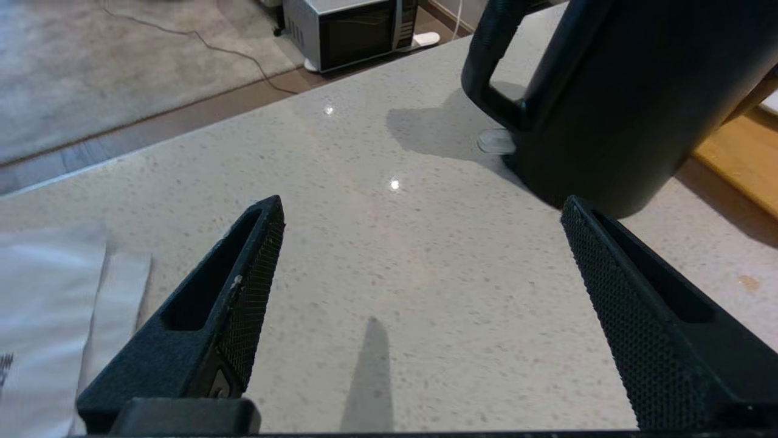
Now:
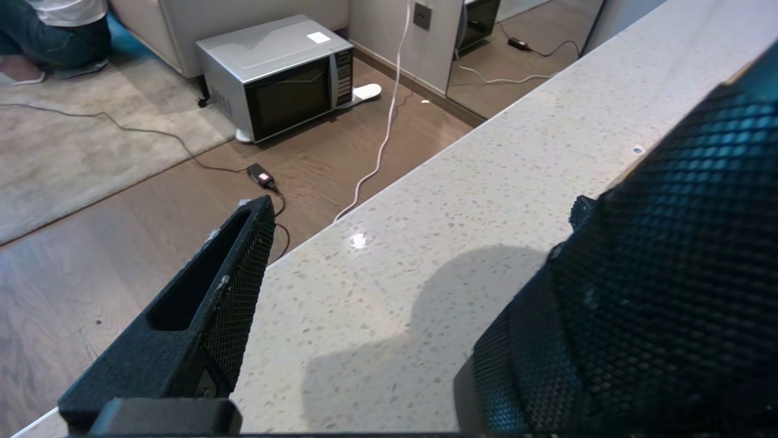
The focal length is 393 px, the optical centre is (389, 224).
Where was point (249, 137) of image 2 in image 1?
[316, 67]
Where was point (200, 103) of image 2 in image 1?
[275, 32]
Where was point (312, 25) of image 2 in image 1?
out of view
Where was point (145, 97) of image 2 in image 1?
[229, 22]
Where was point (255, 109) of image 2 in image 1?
[325, 41]
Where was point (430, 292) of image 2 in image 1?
[457, 97]
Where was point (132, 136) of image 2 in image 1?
[216, 54]
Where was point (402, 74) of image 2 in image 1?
[461, 26]
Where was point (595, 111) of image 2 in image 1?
hidden
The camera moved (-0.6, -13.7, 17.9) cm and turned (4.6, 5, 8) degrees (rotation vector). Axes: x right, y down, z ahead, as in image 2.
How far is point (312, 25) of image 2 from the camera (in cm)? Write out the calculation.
In image 1: out of view, so can't triangulate
Depth by eye ≈ 143.9 cm
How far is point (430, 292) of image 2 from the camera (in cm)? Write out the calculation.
In image 1: (457, 97)
Lens distortion: small
With the camera's turn undone = (457, 97) rotated by (-4.6, -5, -8) degrees = (406, 126)
Parallax in y = 126 − 292 = -166 px
Pixels from centre = 126 − 224 = -98 px
Depth = (focal length × move down − pixels from centre × move ahead) / parallax = (393 × (-13.7) − (-98) × 17.9) / (-166) = (-5384.1 − (-1754.2)) / (-166) = -3629.9 / (-166) = 21.9 cm
